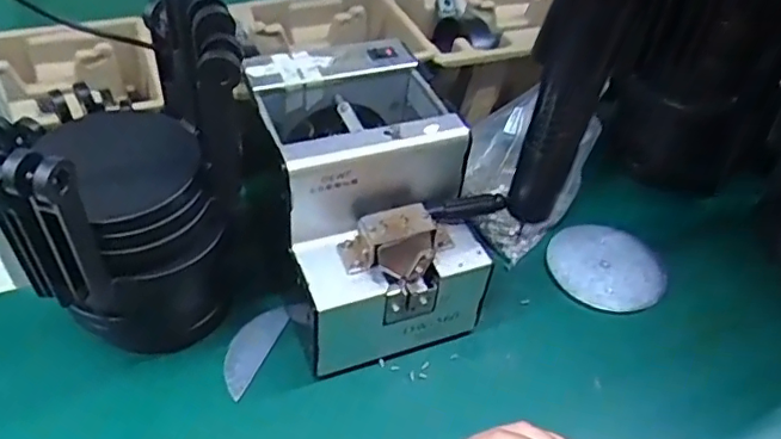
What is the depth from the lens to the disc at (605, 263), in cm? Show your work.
Edges: (546, 249), (667, 285)
True span parallel to the image plane: about 10.5 cm
Span in pixels = sqrt((667 - 546)^2 + (285 - 249)^2) = 126 px
Focal length: about 670 px
Depth = focal length * true span / span in pixels = 670 * 10.5 / 126 = 55.8 cm
